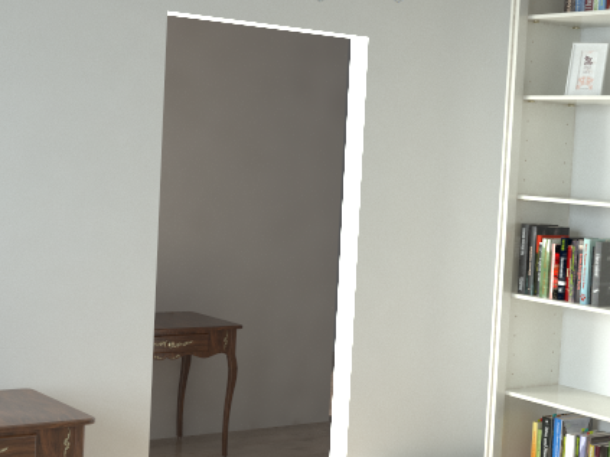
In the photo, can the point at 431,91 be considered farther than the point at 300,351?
No

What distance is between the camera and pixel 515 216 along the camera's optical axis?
5.21 metres

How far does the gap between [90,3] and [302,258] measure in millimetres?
2776

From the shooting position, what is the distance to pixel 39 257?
4.58 m

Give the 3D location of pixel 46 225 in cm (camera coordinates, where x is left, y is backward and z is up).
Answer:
(89, -458, 1)

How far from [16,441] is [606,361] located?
2.47 m

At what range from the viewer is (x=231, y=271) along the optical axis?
22.5 feet

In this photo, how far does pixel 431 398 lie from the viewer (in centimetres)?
559

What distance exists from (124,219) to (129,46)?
2.04 feet

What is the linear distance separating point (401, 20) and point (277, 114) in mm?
1720

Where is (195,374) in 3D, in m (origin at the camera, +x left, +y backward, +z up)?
(0.57, -6.80, -0.76)

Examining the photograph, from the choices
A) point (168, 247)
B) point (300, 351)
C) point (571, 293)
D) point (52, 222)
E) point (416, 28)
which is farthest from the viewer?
point (300, 351)

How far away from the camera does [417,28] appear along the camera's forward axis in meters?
5.39

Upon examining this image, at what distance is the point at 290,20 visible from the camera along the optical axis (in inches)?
199

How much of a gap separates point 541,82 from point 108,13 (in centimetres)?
178

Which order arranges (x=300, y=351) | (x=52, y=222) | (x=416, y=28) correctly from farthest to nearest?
(x=300, y=351) > (x=416, y=28) > (x=52, y=222)

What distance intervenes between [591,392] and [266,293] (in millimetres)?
2254

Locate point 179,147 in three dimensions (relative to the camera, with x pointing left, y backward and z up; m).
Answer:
(0.63, -6.65, 0.41)

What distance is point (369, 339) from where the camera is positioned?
17.6ft

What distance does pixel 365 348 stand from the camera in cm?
537

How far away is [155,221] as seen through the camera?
481cm

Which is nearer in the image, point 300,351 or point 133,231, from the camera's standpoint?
point 133,231

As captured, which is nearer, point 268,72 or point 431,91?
point 431,91
